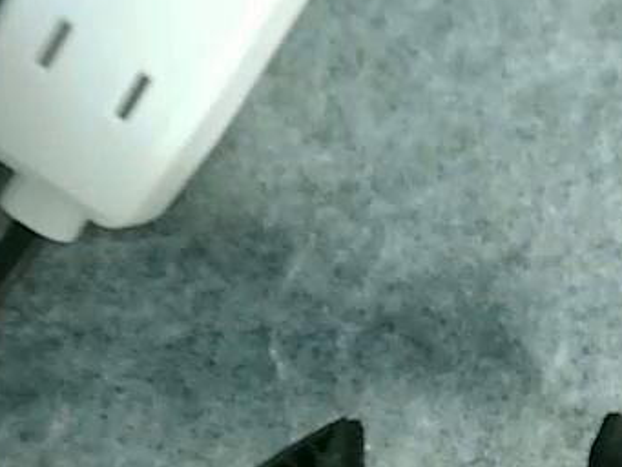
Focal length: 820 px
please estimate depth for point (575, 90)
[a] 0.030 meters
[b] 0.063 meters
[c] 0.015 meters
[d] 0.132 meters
d
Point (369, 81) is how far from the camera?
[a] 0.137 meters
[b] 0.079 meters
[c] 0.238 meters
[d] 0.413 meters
a
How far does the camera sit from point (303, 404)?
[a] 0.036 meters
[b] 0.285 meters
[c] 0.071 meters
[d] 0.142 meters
d
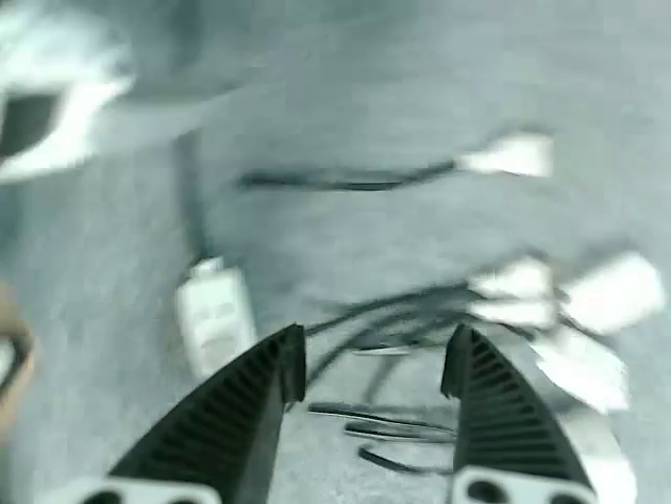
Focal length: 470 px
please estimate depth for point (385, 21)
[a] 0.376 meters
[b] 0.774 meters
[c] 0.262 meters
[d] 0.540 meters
c
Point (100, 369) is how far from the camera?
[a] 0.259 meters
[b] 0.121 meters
a
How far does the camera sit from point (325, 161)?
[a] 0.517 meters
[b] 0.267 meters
b
